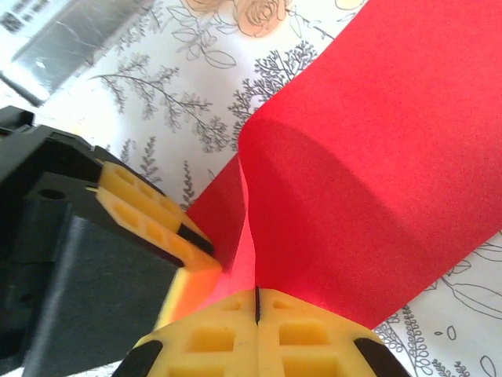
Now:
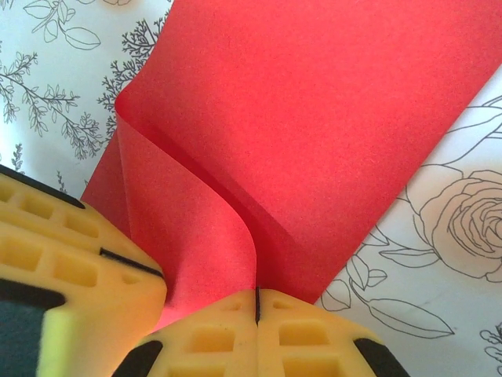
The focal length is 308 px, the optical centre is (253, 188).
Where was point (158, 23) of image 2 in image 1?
[288, 53]
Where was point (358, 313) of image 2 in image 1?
[442, 294]
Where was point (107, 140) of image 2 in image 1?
[233, 139]
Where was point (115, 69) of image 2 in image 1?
[246, 85]
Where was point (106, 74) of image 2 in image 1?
[238, 88]
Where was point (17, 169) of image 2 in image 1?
[149, 156]
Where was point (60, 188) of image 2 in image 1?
[186, 175]
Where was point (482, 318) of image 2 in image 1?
out of view
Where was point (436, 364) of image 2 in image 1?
out of view
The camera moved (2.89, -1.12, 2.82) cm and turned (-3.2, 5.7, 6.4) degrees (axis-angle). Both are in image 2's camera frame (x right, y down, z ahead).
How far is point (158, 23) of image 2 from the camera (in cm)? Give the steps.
In image 1: (288, 53)
Lens distortion: small
Without the rotation = (288, 53) rotated by (3.2, -5.7, -6.4) degrees = (241, 31)
Parallax in x = 241 − 158 = 83 px
Pixels from centre = 241 − 253 = -12 px
Depth = (focal length × move right − pixels from centre × move ahead) / parallax = (308 × 2.89 − (-12) × 2.82) / 83 = (890.12 − (-33.84)) / 83 = 923.96 / 83 = 11.1 cm
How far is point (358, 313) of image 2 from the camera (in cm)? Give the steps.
In image 1: (442, 294)
Lens distortion: small
Without the rotation = (442, 294) rotated by (3.2, -5.7, -6.4) degrees = (408, 252)
Parallax in y = 252 − 313 = -61 px
Pixels from centre = 252 − 188 = 64 px
Depth = (focal length × move down − pixels from centre × move ahead) / parallax = (308 × (-1.12) − 64 × 2.82) / (-61) = (-344.96 − 180.48) / (-61) = -525.44 / (-61) = 8.6 cm
